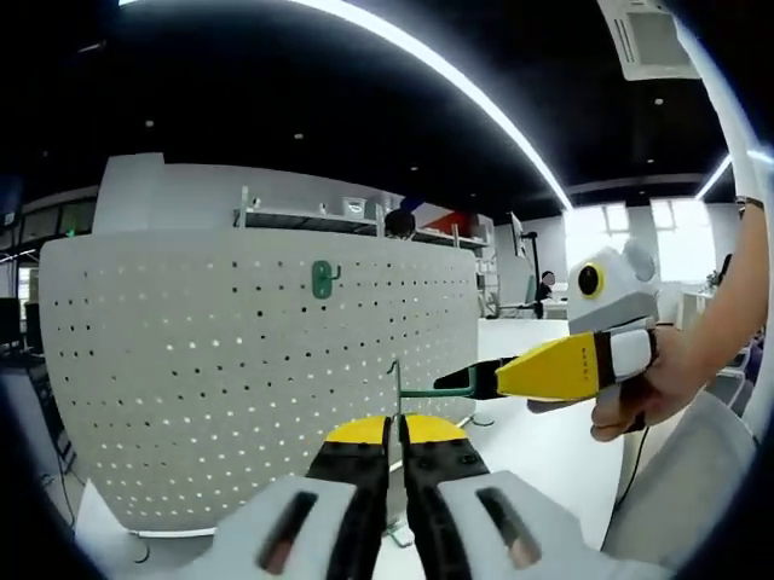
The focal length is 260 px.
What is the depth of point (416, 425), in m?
0.095
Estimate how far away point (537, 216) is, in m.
4.817
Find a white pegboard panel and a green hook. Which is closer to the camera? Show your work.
White pegboard panel: at (259, 375), depth ≈ 23.7 cm
Green hook: at (322, 279), depth ≈ 29.1 cm
Compare the depths: 23.7 < 29.1
Answer: white pegboard panel
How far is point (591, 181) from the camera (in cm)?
333.4
